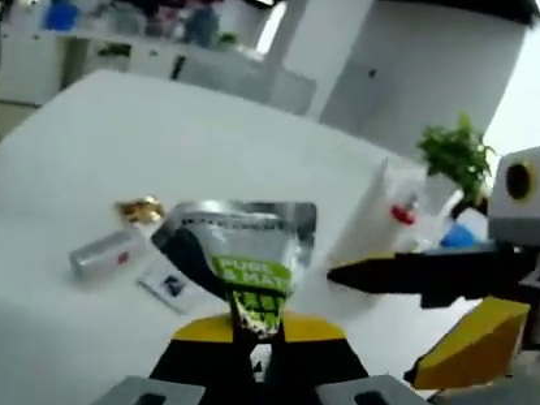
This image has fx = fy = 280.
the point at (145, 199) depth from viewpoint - 0.364 m
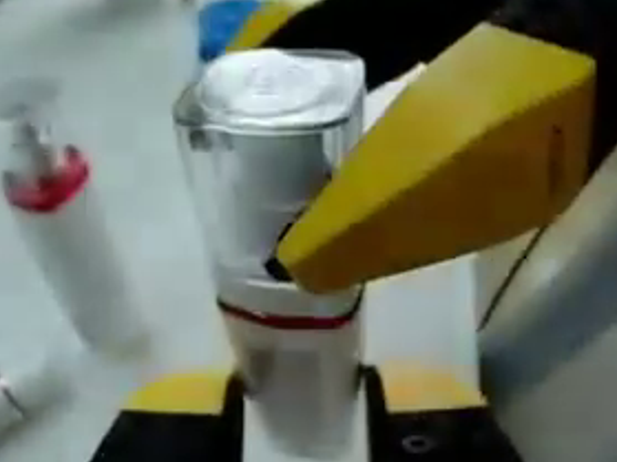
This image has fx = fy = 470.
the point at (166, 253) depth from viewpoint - 0.335 m
